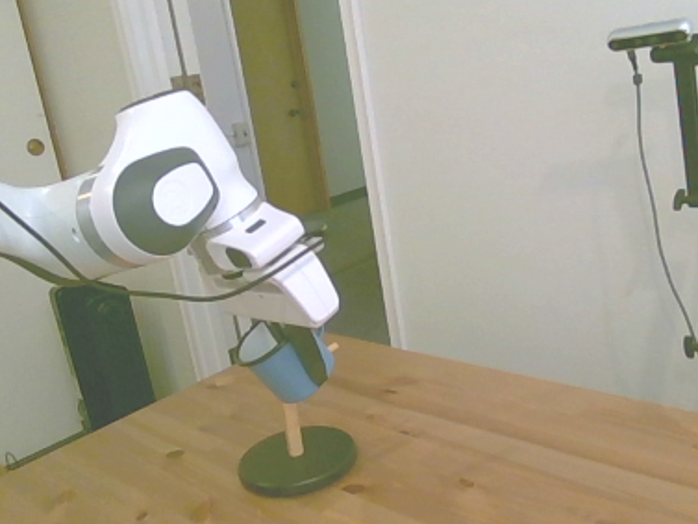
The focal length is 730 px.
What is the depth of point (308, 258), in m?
0.71
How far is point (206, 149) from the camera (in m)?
0.69
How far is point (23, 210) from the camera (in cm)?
64.8
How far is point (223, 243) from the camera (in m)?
0.70
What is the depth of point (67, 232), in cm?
63.7
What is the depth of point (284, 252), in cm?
70.5
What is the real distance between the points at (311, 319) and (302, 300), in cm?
2.5
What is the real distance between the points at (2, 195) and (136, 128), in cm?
12.4
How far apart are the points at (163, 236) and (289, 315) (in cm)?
16.6
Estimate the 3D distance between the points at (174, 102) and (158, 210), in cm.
11.8
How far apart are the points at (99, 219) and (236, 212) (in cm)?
13.3
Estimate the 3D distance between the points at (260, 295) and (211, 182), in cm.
14.4
